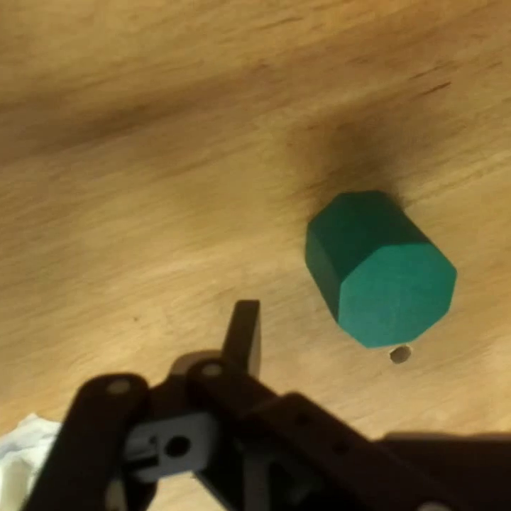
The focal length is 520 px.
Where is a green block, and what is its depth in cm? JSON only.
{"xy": [381, 272], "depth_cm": 15.0}
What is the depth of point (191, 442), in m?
0.115
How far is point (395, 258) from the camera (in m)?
0.148
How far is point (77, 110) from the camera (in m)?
0.141
